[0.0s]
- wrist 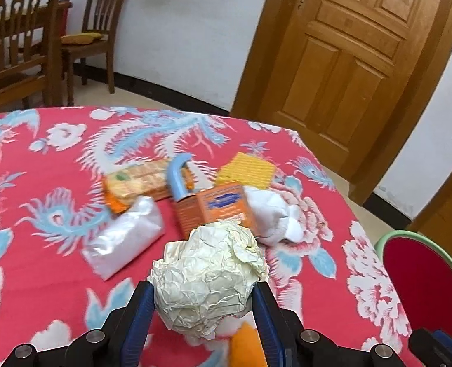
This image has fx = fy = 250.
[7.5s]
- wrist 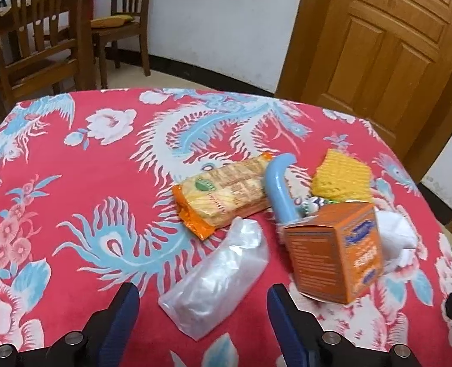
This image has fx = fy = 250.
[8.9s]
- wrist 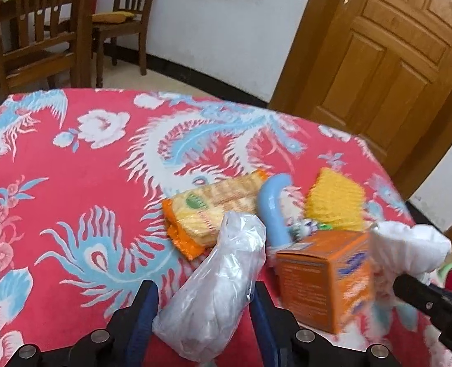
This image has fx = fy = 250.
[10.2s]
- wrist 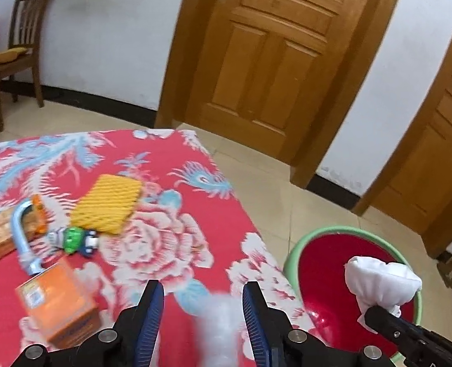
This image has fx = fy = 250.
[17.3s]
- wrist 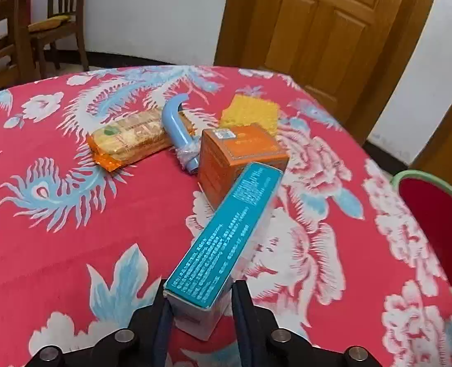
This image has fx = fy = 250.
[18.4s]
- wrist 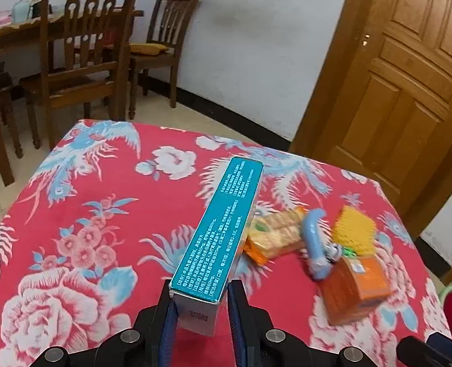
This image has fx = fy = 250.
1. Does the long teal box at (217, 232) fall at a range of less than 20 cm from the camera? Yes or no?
Yes.
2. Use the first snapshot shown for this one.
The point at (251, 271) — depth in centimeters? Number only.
11.3
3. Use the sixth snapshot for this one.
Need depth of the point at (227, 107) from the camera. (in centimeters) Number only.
174.0
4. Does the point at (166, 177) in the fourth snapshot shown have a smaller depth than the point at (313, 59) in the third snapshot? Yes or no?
Yes.
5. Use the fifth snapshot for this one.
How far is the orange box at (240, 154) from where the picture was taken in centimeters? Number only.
15.4
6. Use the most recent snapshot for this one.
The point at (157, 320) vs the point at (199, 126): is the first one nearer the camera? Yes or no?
Yes.
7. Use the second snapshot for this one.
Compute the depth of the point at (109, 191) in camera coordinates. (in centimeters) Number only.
18.9
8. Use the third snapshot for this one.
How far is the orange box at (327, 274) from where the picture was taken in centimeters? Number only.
11.7
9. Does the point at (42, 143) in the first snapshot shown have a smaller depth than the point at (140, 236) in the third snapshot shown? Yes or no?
No.
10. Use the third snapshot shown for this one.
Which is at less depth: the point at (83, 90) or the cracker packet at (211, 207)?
cracker packet at (211, 207)
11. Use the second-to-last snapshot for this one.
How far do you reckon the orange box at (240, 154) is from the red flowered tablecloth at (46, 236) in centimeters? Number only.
14.0
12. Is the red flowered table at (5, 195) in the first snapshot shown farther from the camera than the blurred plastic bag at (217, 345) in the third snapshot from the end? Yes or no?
Yes.
